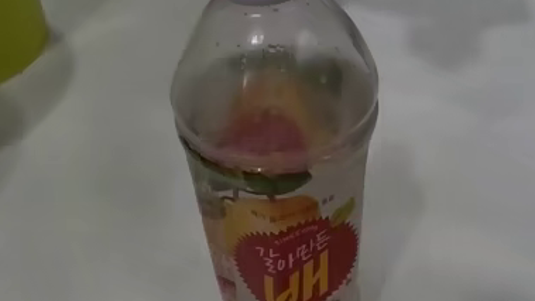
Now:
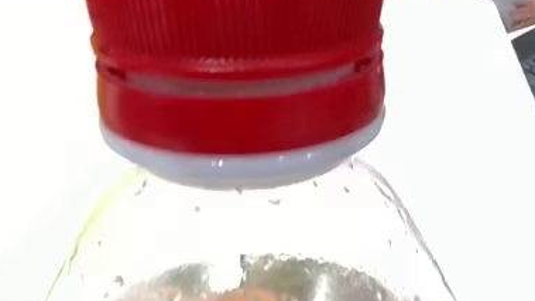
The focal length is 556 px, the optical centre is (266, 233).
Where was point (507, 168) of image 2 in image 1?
[496, 10]
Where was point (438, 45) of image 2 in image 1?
out of view
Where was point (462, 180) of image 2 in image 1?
[456, 21]
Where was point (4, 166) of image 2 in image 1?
[98, 37]
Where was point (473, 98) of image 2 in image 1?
out of view
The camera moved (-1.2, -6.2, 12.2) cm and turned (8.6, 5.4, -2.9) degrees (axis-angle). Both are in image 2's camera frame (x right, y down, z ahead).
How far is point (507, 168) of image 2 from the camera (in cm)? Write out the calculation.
Same point in image 1: (496, 10)
Lens distortion: small
Corrected for the turn = (496, 10) rotated by (-8.6, -5.4, 2.9) degrees = (436, 117)
Parallax in x = 436 − 507 = -71 px
Pixels from centre = 436 − 266 = 170 px
Depth = (focal length × move right − pixels from centre × move ahead) ÷ parallax = (556 × (-1.2) − 170 × 12.2) ÷ (-71) = (-667.2 − 2074) ÷ (-71) = -2741.2 ÷ (-71) = 38.6 cm
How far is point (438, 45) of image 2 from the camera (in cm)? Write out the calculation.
Same point in image 1: out of view, so can't triangulate
Estimated depth ≈ 54.4 cm
